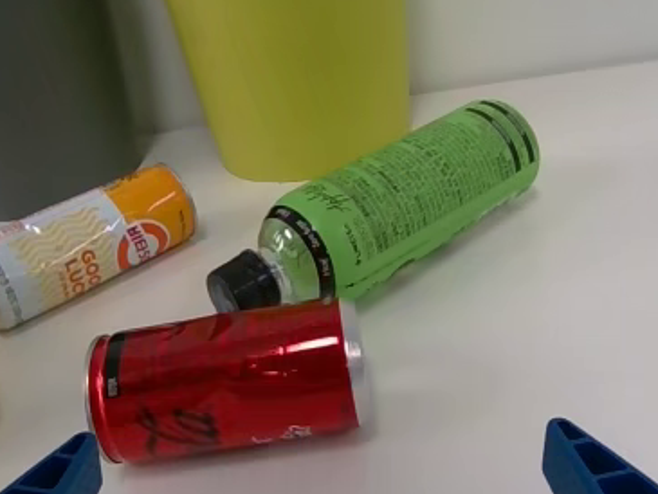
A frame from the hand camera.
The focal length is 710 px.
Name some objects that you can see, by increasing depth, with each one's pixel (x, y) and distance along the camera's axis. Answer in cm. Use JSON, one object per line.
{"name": "red soda can", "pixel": [229, 381], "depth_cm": 25.8}
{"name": "green plastic bottle", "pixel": [343, 233], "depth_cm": 33.2}

